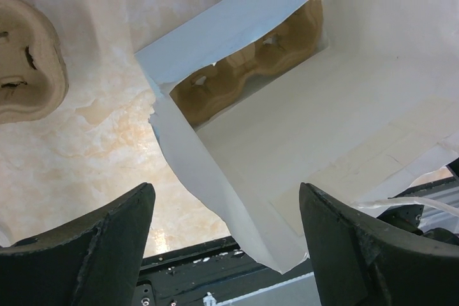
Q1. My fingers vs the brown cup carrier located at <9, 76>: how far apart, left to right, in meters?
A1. 0.215 to the left

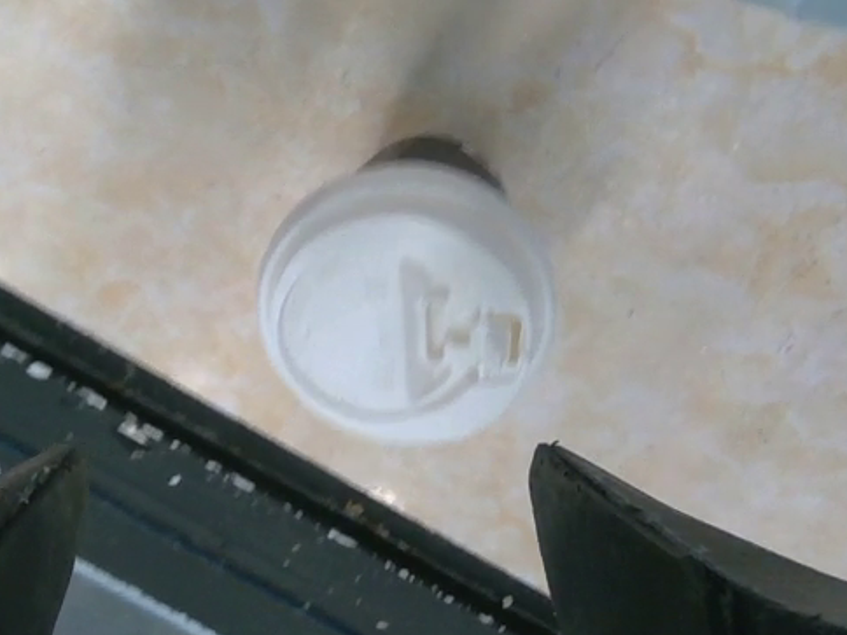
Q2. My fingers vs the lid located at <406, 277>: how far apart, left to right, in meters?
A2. 0.026 to the right

